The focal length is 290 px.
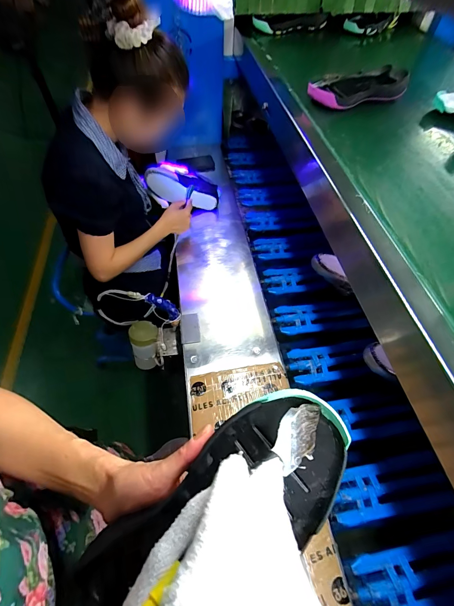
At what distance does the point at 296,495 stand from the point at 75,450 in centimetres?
21.2

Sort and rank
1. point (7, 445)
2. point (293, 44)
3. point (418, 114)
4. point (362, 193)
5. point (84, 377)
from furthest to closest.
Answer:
point (84, 377) > point (293, 44) > point (418, 114) > point (362, 193) > point (7, 445)

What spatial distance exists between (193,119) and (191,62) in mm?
260

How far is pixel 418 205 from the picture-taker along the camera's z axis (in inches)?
18.28

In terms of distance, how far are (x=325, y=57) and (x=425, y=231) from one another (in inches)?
36.12

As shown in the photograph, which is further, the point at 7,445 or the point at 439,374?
the point at 439,374

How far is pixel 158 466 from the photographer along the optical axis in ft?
0.810

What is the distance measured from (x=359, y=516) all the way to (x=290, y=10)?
1.386 metres

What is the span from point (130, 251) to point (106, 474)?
65.0 centimetres

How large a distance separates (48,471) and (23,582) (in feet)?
0.345

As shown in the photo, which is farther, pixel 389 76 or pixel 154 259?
pixel 154 259

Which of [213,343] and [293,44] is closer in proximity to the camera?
[213,343]

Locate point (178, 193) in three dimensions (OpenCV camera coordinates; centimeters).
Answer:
(-16.0, -36.0, 96.1)

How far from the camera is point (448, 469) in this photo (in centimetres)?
60.7

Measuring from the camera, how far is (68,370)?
5.740 ft

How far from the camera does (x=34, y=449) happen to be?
285mm

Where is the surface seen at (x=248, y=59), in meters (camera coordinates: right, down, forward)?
(0.077, -0.859, 1.028)

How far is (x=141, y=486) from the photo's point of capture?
23.9cm

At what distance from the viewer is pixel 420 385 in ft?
2.218

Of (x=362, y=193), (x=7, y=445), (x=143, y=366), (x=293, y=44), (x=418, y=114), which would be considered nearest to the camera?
(x=7, y=445)

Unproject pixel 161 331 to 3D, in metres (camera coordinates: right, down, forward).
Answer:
(-0.184, 0.079, 0.812)

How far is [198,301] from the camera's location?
0.835 meters

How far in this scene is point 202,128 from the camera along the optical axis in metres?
1.292
